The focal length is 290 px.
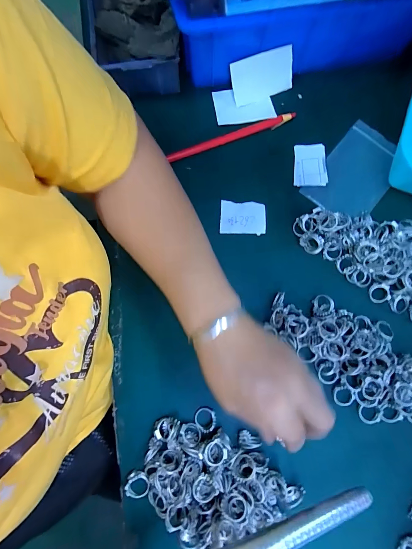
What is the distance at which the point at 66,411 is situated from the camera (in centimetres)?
21.1

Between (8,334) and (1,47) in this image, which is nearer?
(1,47)

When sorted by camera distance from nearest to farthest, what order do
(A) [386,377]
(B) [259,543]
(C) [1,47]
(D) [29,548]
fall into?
(C) [1,47] → (B) [259,543] → (A) [386,377] → (D) [29,548]

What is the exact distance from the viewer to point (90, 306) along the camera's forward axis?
8.19 inches

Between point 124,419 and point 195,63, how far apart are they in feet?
1.306

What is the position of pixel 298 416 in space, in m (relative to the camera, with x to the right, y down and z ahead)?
(0.069, 0.105, 0.213)

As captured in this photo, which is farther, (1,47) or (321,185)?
(321,185)

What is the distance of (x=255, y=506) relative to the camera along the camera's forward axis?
0.259m

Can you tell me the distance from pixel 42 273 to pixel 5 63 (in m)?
0.103

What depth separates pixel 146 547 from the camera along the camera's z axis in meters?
0.275

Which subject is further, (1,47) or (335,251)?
(335,251)

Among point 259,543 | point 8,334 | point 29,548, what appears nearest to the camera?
point 8,334

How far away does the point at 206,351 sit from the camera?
230 millimetres

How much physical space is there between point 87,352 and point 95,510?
0.241m

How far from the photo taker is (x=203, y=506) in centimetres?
26.6

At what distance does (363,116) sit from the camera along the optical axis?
1.155ft

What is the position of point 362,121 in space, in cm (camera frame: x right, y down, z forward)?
(19.2, -18.9, 35.2)

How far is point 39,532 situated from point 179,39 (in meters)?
0.557

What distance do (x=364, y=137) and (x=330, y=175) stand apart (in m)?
0.068

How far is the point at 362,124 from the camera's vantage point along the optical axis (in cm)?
35.2

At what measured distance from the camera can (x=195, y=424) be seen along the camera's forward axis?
289mm

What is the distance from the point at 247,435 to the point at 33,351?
0.218m

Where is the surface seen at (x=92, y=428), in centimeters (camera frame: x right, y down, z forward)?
(-12.5, 16.9, 31.5)
